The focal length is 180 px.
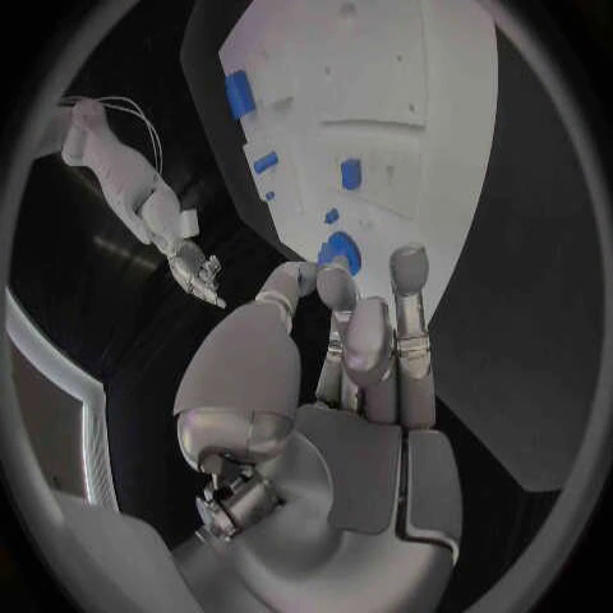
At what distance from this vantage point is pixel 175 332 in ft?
2.93

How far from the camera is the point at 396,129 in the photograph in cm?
9.4

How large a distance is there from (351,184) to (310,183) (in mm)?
95

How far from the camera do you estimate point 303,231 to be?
0.33m

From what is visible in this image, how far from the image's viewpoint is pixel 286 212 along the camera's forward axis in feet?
1.09

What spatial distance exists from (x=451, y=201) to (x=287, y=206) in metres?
0.28

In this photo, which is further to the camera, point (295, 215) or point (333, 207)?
point (295, 215)

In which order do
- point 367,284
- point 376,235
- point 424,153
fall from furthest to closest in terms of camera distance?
point 367,284
point 376,235
point 424,153

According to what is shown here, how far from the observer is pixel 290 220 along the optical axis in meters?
0.34

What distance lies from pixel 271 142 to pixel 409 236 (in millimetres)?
236

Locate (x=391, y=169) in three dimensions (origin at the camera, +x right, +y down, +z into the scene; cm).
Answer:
(7.2, -9.6, 12.1)

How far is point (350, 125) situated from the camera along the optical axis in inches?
4.78

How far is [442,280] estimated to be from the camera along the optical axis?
0.14 m

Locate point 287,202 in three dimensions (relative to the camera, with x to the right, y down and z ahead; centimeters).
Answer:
(-3.8, -16.0, 30.3)

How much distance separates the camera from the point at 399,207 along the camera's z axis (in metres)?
0.14

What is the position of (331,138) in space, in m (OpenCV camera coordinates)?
(0.025, -0.143, 0.148)

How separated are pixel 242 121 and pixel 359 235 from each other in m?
0.30

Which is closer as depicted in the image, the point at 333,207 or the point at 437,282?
the point at 437,282

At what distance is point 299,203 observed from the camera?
0.28 m

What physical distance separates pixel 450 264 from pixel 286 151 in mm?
239

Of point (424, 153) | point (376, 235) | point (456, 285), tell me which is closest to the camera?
point (424, 153)

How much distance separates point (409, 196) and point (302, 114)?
143mm

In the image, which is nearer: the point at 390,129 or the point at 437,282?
the point at 390,129
